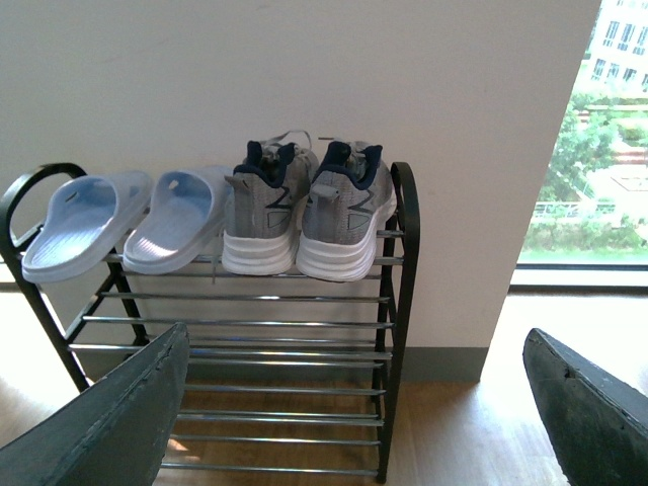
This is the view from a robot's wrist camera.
From the lens, the point at <411, 63> is about 19.7 inches away.
Of the two, the point at <307, 78> and the point at <553, 421>, the farther is the point at <307, 78>.
The distance between the lens and the point at <385, 193> is 16.1 inches.
Of the point at <620, 291> and the point at <549, 70>, the one farther from the camera is the point at <620, 291>.
Measured from the camera, the point at <144, 367> is 3.1 inches away.
